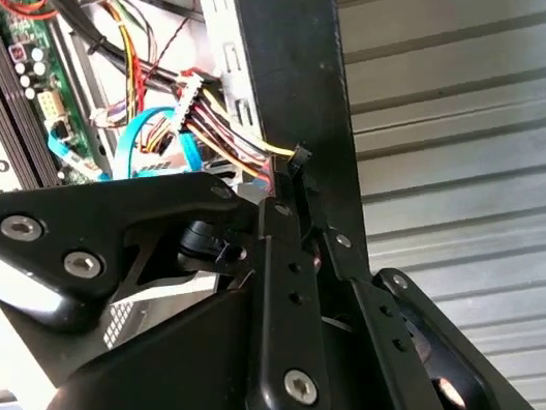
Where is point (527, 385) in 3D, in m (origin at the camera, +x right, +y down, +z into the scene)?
(0.283, 0.200, 0.455)

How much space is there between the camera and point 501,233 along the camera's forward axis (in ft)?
1.26

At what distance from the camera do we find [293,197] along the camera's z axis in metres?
0.14

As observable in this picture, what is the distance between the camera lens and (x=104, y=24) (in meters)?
0.30

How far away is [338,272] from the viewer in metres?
0.11

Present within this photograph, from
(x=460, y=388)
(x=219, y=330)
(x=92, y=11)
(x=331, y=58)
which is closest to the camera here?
(x=219, y=330)

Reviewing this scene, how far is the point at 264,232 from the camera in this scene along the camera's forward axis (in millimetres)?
106

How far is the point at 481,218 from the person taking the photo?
1.240ft

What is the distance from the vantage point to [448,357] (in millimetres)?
103

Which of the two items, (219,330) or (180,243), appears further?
(180,243)

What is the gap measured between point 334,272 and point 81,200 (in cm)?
6.6

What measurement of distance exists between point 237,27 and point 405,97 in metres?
0.22

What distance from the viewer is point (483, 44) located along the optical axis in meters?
0.32

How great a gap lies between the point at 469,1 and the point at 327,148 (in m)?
0.23

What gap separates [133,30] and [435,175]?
271 mm

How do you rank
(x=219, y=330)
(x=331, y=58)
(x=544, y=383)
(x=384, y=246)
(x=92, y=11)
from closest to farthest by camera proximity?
(x=219, y=330) → (x=331, y=58) → (x=92, y=11) → (x=384, y=246) → (x=544, y=383)

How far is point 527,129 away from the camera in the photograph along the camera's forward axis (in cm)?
34.6

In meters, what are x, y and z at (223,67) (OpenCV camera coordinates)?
(-0.019, -0.054, 0.162)

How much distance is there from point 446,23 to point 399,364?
1.008 ft

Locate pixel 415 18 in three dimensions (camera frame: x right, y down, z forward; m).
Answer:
(0.107, -0.140, 0.313)

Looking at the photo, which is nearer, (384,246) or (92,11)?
(92,11)

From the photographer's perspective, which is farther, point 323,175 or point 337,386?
point 323,175
